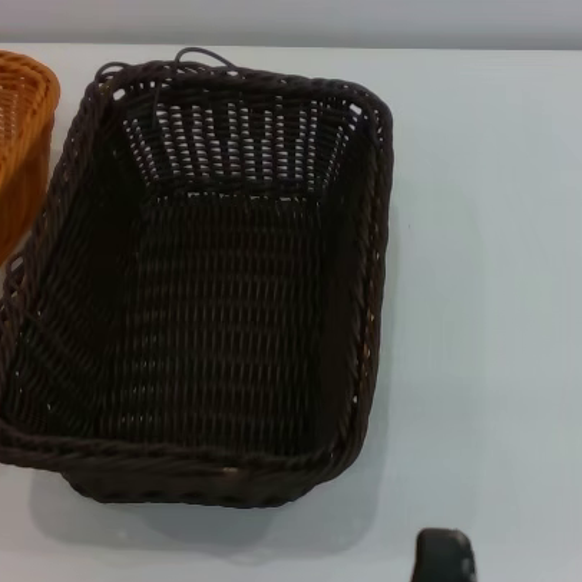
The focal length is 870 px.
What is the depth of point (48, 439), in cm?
42.8
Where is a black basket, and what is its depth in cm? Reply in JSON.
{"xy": [182, 351], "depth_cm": 55.4}
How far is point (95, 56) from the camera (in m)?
0.728
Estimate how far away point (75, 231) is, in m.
0.515
